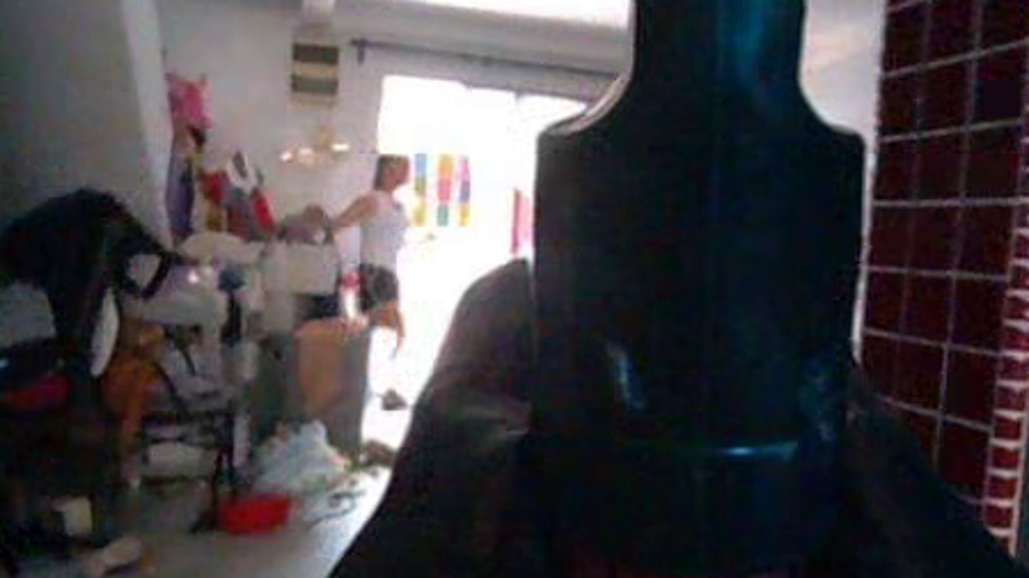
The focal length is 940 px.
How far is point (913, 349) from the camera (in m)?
0.700
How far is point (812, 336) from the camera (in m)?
0.061
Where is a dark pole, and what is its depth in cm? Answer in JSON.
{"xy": [649, 434], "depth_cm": 6.1}
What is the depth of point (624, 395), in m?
0.061
